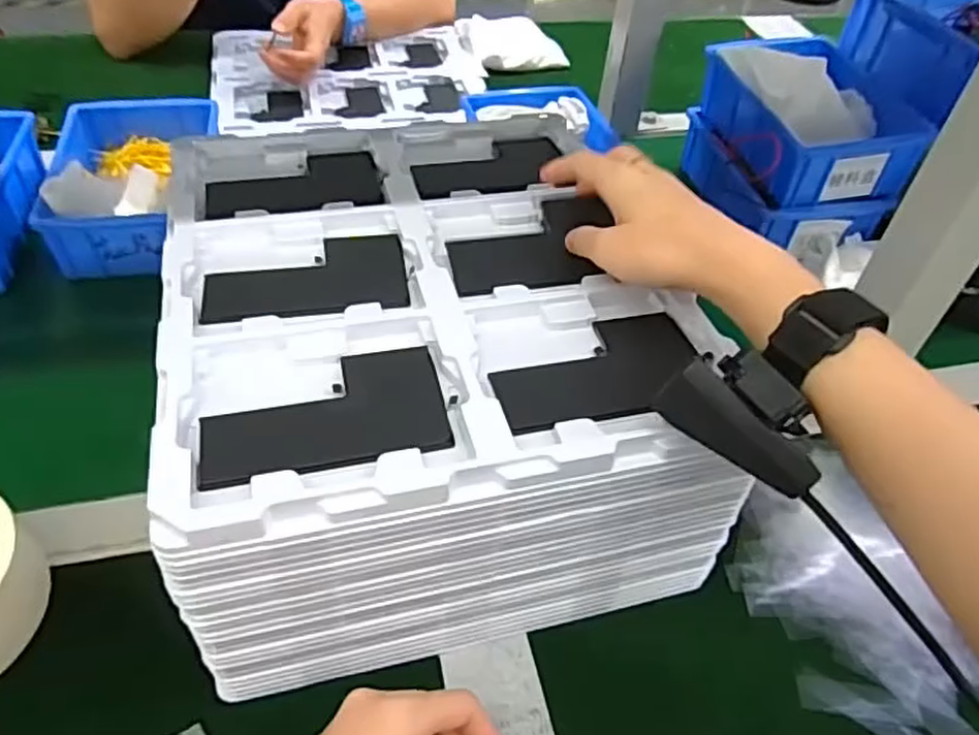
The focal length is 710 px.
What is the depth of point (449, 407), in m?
0.37
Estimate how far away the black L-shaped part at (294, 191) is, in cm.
44.9
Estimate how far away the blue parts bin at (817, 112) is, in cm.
66.1
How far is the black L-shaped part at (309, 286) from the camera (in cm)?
38.6
